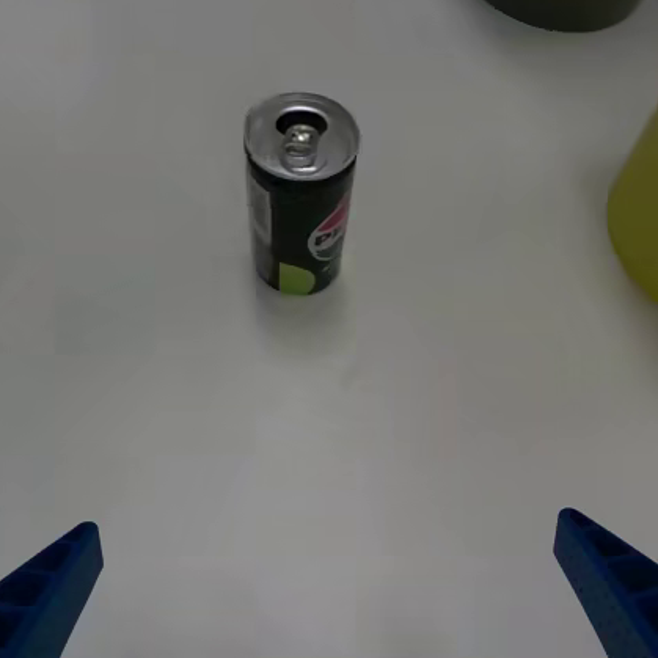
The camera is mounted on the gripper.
Q: Find the true width of the can seen at (300,164). Roughly is fine. Tell me briefly.
A: Something like 5 centimetres.
Q: Longest side of the can seen at (300,164) — how long? Roughly is fine. Tell me briefly.
A: Roughly 11 centimetres at its longest.
Q: From this vantage point, how far off is the can seen at (300,164)? Roughly is fine. Tell me briefly.
A: About 27 centimetres from the camera.
